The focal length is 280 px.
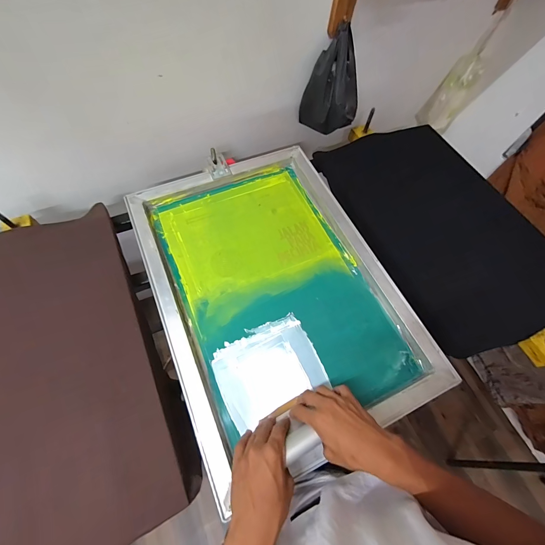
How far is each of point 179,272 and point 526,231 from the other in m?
0.88

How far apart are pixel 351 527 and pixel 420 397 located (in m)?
0.28

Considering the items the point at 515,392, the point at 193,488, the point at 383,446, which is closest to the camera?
the point at 383,446

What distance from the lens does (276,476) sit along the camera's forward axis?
0.34 meters

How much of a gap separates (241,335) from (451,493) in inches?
14.94

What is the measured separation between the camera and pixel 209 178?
0.70 metres

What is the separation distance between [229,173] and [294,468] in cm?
64.6

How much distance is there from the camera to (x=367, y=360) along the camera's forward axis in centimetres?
55.3

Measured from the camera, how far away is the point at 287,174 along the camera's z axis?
2.461 ft

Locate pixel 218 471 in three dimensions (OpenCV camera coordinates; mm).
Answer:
(-85, 312, 439)

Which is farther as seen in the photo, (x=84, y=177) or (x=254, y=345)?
(x=84, y=177)

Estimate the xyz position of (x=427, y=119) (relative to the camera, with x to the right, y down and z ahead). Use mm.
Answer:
(574, -564, 1034)

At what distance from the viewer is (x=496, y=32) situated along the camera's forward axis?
2.708 feet

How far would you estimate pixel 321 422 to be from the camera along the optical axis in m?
0.37

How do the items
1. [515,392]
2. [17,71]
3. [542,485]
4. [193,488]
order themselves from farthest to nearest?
[542,485] → [515,392] → [17,71] → [193,488]

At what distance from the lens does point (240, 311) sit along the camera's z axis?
57.9 cm

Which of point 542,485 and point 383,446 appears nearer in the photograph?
point 383,446

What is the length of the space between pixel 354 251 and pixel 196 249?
0.36 m

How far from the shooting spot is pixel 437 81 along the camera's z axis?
936mm

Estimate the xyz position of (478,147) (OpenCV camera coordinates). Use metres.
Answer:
(0.733, -0.444, 0.993)

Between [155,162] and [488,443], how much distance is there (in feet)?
5.83

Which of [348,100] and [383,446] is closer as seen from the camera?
[383,446]

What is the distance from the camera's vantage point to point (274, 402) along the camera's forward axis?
0.51 m
